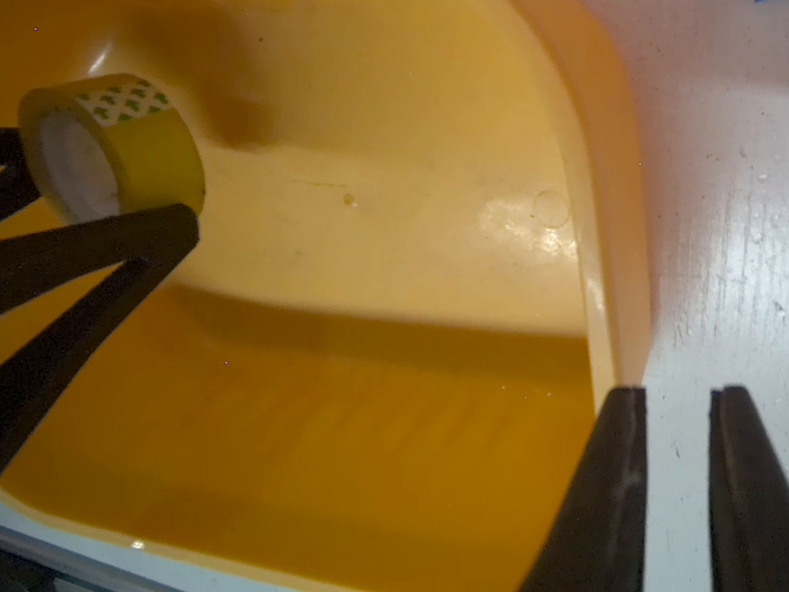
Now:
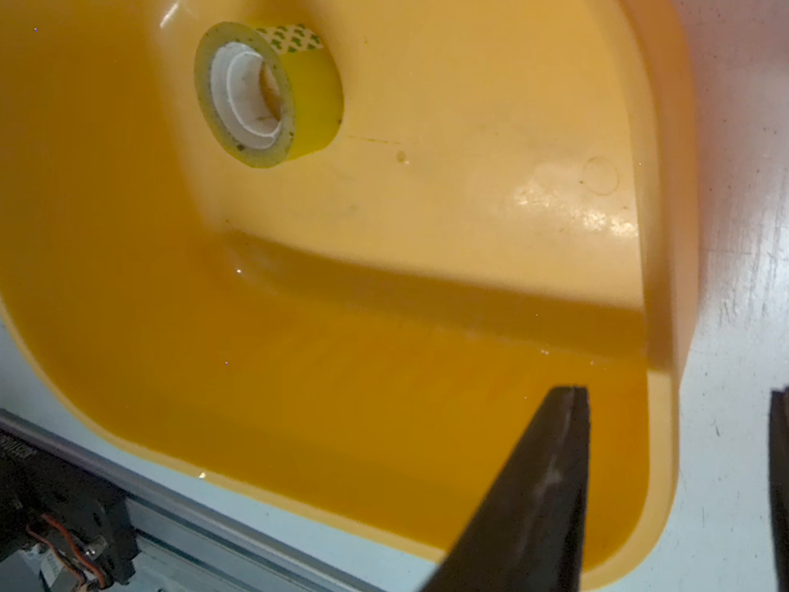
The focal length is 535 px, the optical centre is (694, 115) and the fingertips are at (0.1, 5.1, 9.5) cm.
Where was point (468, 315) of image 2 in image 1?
[422, 354]
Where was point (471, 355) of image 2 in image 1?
[429, 396]
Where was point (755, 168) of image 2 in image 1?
[700, 194]
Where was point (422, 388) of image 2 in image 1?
[376, 434]
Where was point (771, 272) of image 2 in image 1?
[721, 293]
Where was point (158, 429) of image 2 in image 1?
[90, 501]
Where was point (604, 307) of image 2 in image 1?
[556, 337]
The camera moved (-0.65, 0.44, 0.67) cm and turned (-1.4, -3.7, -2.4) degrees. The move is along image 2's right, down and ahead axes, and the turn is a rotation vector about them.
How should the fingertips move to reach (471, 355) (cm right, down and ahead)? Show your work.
Match in image 1: (429, 396)
Lens distortion: small
With the camera's turn undone = (429, 396) rotated by (1.4, 3.7, 2.4) degrees = (463, 361)
Disparity in x = 463 - 471 = -8 px, too small to triangulate
Depth: about 20.2 cm
Right of the camera: about -8.4 cm
Down from the camera: about 8.4 cm
From the fingertips = (right, down, depth) - fingertips = (-8.4, 8.4, 20.2) - (0.1, 5.1, 9.5) = (-8.5, 3.3, 10.7) cm
If I closed now, would that point be between the fingertips? no
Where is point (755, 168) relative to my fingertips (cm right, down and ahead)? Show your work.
Match in image 1: (700, 194)
Lens distortion: small
With the camera's turn undone = (700, 194) rotated by (1.4, 3.7, 2.4) degrees = (731, 182)
Disparity in x = 731 - 755 = -24 px
Pixels from centre = 731 - 694 = 37 px
Depth = (focal length * move right - pixels from centre * move ahead) / disparity = (535 * (-0.65) - 37 * 0.67) / (-24) = (-347.75 - 24.79) / (-24) = -372.54 / (-24) = 15.5 cm
Right of the camera: about 1.7 cm
Down from the camera: about 1.4 cm
From the fingertips = (right, down, depth) - fingertips = (1.7, 1.4, 15.5) - (0.1, 5.1, 9.5) = (1.6, -3.7, 6.0) cm
If I closed now, would that point be between the fingertips? no
